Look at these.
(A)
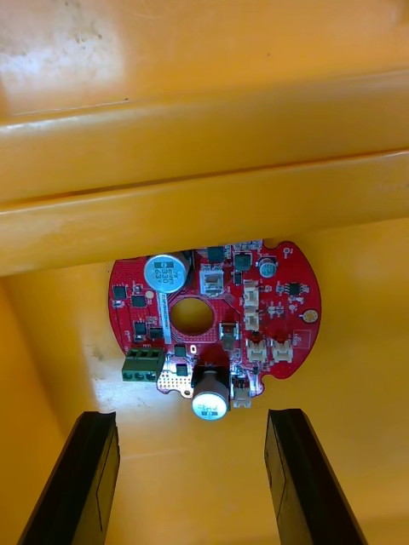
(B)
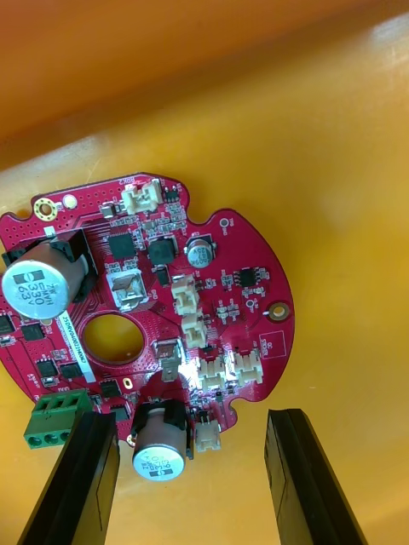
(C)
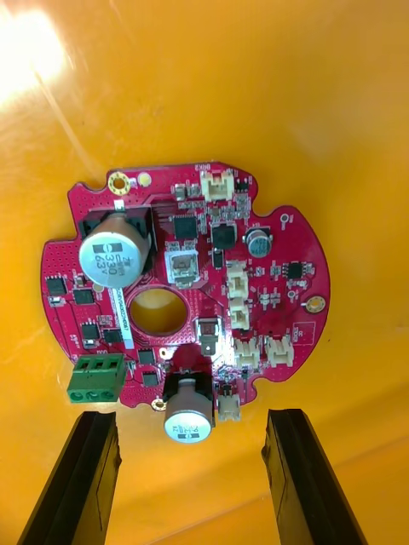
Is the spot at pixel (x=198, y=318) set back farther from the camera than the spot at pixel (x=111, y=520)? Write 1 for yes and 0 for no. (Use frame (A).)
0
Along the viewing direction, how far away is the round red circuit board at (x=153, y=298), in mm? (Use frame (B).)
Close to 103 millimetres.
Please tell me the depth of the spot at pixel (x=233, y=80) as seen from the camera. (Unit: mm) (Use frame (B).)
About 89 millimetres from the camera.
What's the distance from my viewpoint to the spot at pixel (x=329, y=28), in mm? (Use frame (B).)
Close to 89 millimetres.
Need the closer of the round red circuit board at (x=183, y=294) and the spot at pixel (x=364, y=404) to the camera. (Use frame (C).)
Should be the round red circuit board at (x=183, y=294).
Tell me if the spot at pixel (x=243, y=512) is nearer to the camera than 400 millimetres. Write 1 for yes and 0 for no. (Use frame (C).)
1
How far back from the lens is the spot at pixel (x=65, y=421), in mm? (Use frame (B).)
It's roughly 102 millimetres from the lens.
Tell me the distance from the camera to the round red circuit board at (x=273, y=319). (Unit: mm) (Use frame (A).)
142 millimetres or so.
